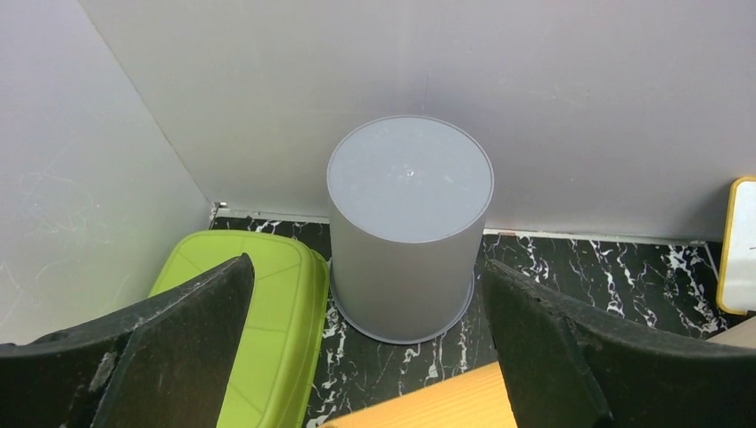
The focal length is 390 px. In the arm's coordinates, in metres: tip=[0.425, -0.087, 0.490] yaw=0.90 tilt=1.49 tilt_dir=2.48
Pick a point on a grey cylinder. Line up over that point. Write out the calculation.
Grey cylinder: at (409, 223)
Going straight down, the gripper lands at: (371, 385)
Offset right in the picture ≈ 0.040 m
Offset up in the picture ≈ 0.161 m
Picture right, in the arm's axes = (cos(yaw), sin(yaw)) = (cos(0.90), sin(0.90)) = (0.622, 0.783)
Picture up, in the arm's axes = (-sin(yaw), cos(yaw)) = (-0.783, 0.622)
Move = offset right × picture right + offset up × picture up = 0.040 × (0.622, 0.783) + 0.161 × (-0.783, 0.622) = (-0.101, 0.131) m
Target = tip + move = (0.425, -0.087) + (-0.101, 0.131) = (0.324, 0.044) m
Length of the move = √((-0.101)² + 0.131²) = 0.165 m
Already lined up (within 0.02 m)? 0.165 ≥ 0.02, so no
